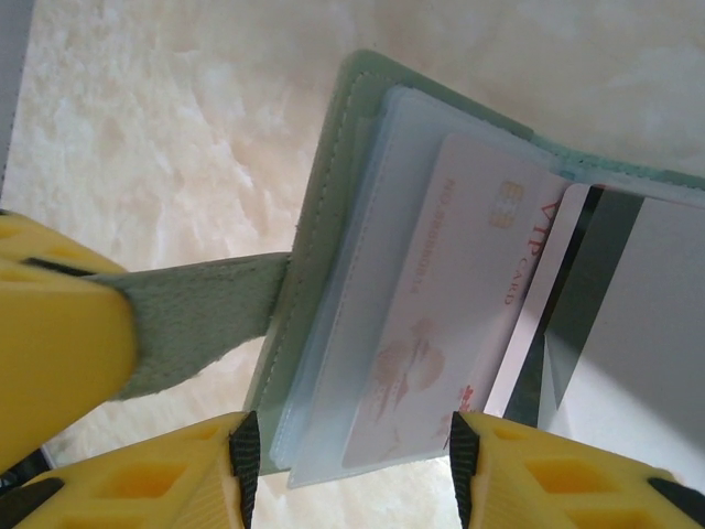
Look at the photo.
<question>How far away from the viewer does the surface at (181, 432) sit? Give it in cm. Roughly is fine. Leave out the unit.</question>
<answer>8</answer>
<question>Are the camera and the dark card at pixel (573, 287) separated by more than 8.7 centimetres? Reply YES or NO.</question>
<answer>YES</answer>
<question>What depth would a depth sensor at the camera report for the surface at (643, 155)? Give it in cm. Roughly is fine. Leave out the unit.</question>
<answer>12</answer>
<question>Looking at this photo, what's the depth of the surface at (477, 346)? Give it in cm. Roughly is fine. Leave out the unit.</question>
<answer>12</answer>
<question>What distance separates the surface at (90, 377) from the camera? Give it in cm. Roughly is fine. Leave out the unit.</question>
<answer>6</answer>
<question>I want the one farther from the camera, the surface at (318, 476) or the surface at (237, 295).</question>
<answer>surface at (318, 476)</answer>
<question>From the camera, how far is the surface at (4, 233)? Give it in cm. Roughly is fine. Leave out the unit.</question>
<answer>7</answer>
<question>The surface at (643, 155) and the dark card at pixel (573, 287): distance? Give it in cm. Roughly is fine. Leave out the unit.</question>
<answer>4</answer>
